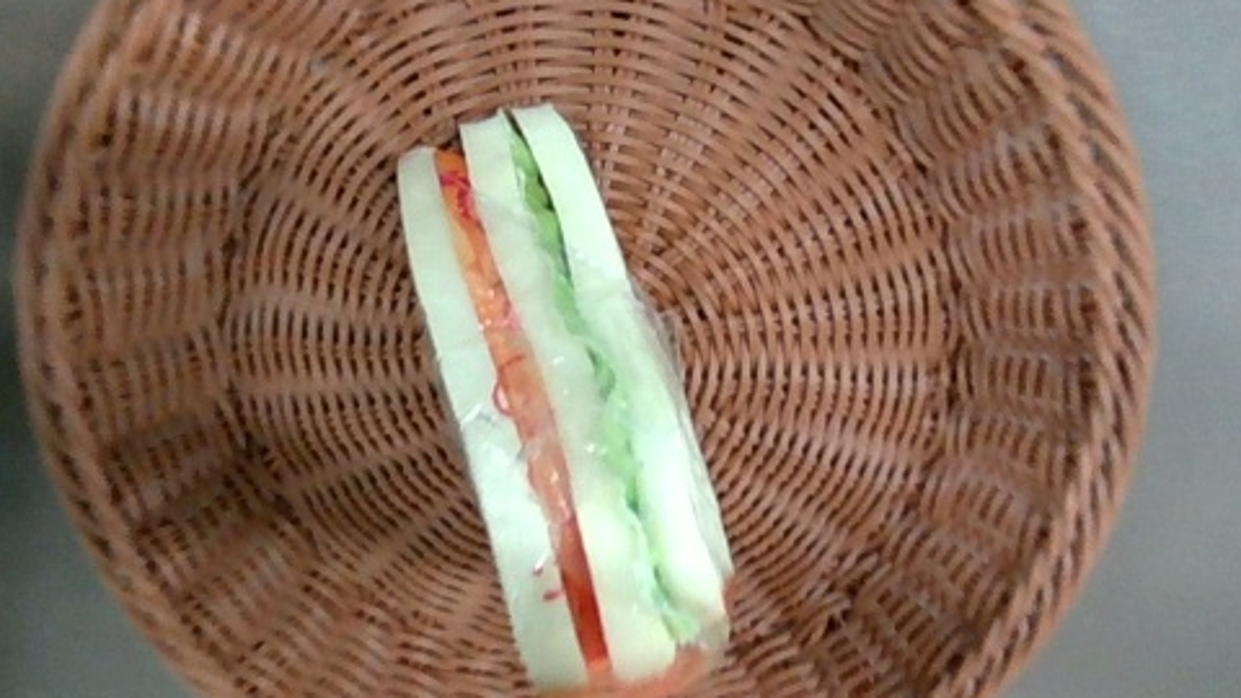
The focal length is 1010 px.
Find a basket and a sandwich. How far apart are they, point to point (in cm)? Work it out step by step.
Basket: at (937, 192), depth ≈ 28.3 cm
Sandwich: at (567, 438), depth ≈ 22.0 cm
Difference across the image ≈ 12.2 cm
Depth difference = 28.3 − 22.0 = 6.3 cm
Total distance = √(difference across the image² + depth difference²) = √(12.2² + 6.3²) = 13.7 cm
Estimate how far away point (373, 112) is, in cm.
28.1
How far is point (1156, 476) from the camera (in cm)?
32.2
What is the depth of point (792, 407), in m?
0.303
